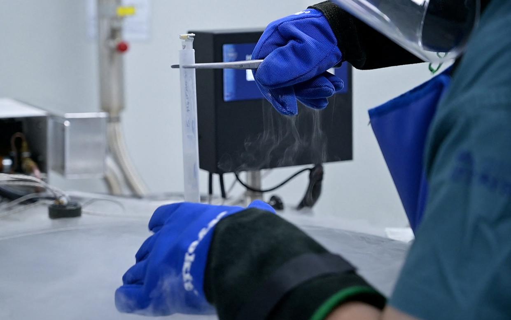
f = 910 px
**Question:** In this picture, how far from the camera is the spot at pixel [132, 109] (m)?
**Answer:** 2.68 m

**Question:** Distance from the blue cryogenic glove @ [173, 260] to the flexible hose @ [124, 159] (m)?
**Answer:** 1.42 m

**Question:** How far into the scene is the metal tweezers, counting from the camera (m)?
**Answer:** 1.25 m

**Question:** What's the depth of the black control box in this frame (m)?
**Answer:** 1.50 m

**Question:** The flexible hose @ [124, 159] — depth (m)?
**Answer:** 2.39 m

